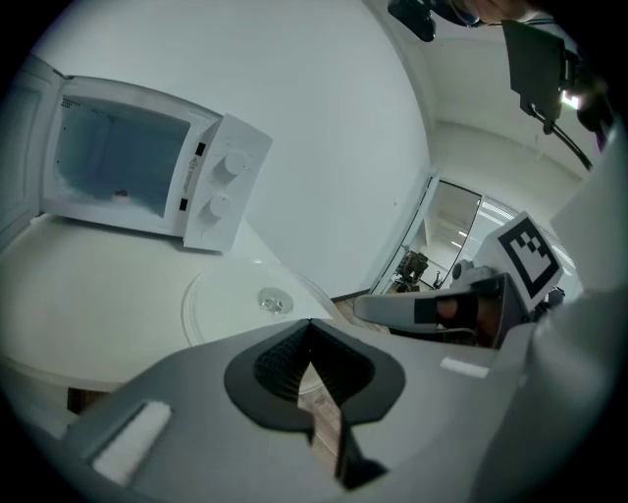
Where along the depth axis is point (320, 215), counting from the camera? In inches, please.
36.6 in
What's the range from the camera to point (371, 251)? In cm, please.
171.5 cm
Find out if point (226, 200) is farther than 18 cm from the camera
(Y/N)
Y
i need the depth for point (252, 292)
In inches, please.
9.5 in
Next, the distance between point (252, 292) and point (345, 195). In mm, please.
934 mm
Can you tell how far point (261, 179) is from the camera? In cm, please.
59.7 cm
